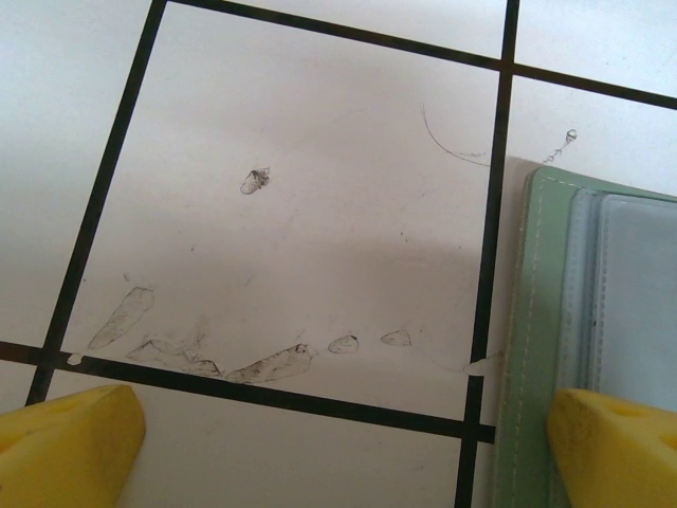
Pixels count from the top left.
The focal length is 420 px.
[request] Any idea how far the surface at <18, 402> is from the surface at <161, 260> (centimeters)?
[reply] ~4.3 centimeters
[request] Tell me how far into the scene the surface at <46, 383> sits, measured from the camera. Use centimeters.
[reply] ~9.4 centimeters
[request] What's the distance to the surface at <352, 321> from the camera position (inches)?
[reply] ~4.0 inches
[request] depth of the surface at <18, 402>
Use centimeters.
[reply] ~9.3 centimeters
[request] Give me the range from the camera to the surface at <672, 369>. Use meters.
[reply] ~0.103 meters
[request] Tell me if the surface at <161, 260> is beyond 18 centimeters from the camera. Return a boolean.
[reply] False
